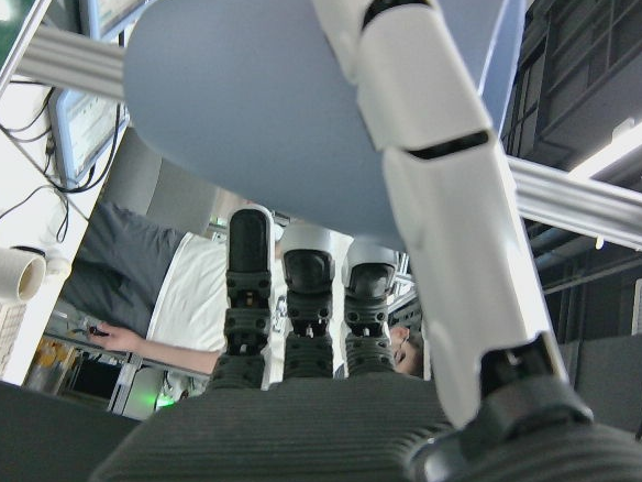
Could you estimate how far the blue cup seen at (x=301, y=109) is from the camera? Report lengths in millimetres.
144 millimetres.
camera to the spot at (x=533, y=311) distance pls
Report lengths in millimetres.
84 millimetres.
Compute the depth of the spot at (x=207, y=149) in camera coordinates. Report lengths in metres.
0.20 metres.
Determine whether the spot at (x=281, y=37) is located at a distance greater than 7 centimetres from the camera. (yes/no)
Yes.
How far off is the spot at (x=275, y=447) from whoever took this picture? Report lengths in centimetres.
10 centimetres.
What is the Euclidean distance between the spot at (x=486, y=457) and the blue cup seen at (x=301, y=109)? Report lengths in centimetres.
10 centimetres.
